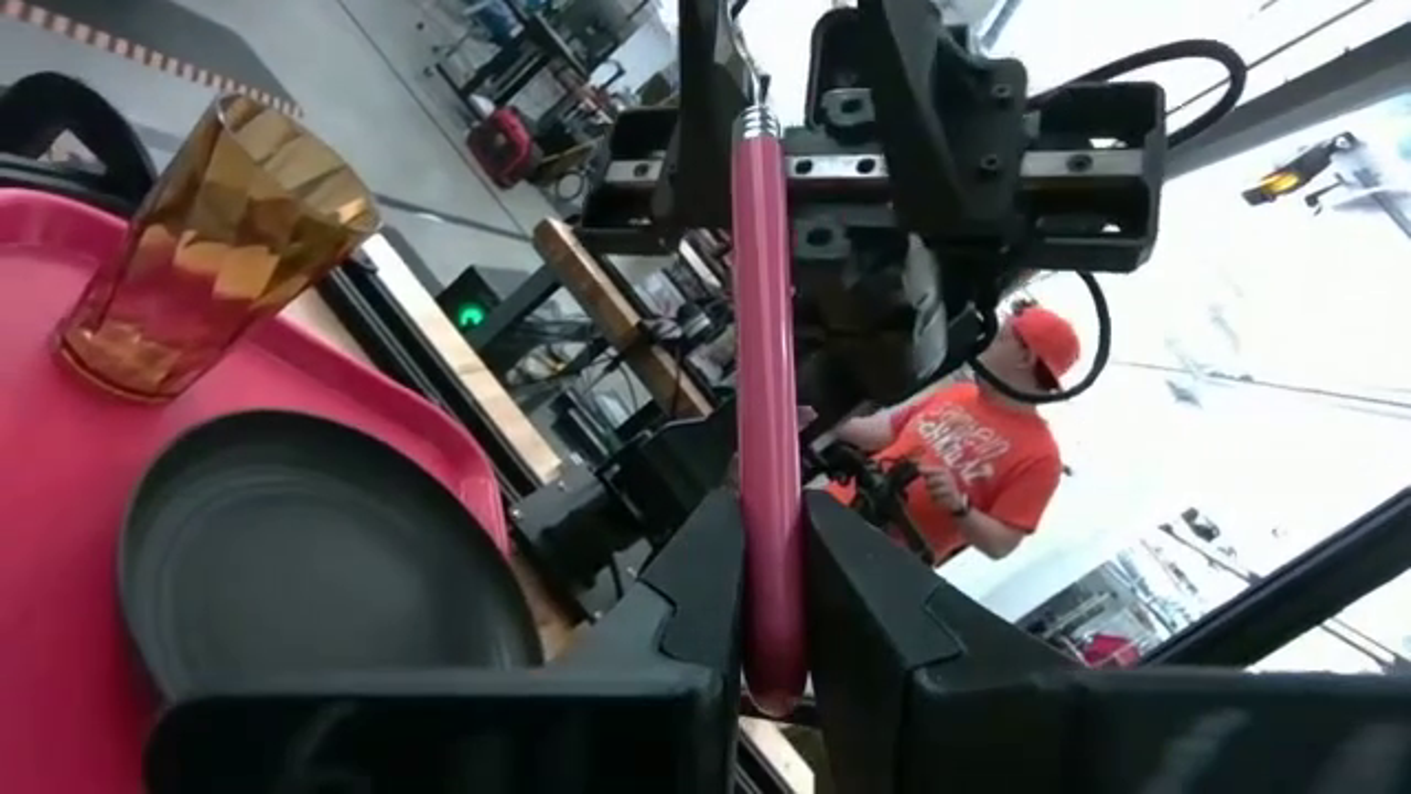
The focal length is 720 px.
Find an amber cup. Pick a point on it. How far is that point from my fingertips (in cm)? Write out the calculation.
Where the fingertips would meet: at (776, 528), depth ~ 11.0 cm
Amber cup: at (210, 245), depth ~ 33.8 cm
Ahead = object depth - fingertip depth = 33.8 - 11.0 = 22.8 cm
Right of the fingertips ~ -24.9 cm
Down from the fingertips ~ -9.4 cm
Distance = sqrt(ahead**2 + right**2 + down**2) = sqrt(22.8**2 + (-24.9)**2 + (-9.4)**2) = 35.0 cm
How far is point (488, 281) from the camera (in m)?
2.22
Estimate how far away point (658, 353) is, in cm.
171.5
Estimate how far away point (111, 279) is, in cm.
35.2
